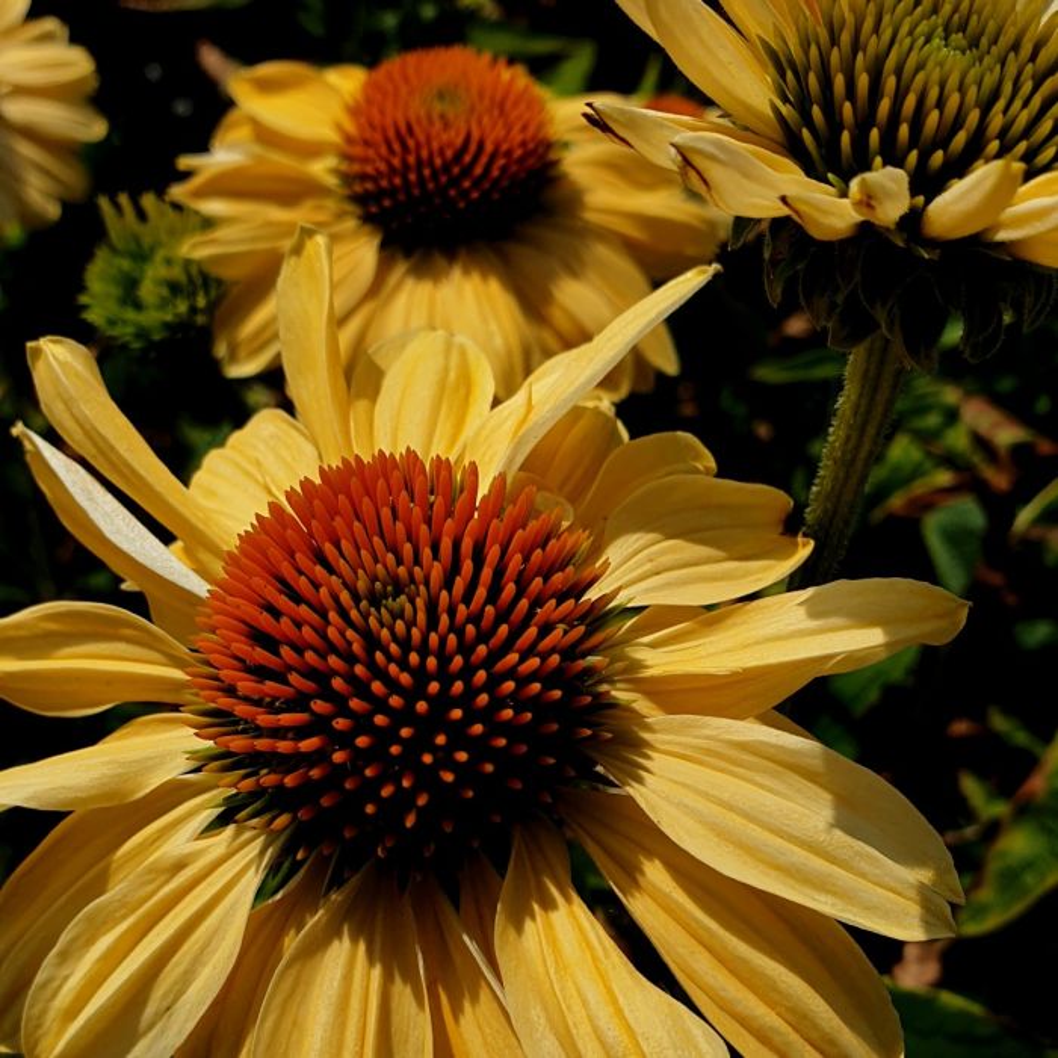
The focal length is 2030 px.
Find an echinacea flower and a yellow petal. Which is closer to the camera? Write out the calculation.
Echinacea flower: at (437, 210), depth ≈ 27.1 cm
Yellow petal: at (789, 819), depth ≈ 17.4 cm
Depths: 17.4 < 27.1
Answer: yellow petal
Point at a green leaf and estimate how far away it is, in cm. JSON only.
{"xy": [955, 541], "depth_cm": 27.2}
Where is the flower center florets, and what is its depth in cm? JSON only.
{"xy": [401, 664], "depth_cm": 18.8}
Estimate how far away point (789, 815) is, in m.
0.175
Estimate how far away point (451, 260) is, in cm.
27.1
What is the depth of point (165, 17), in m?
0.373
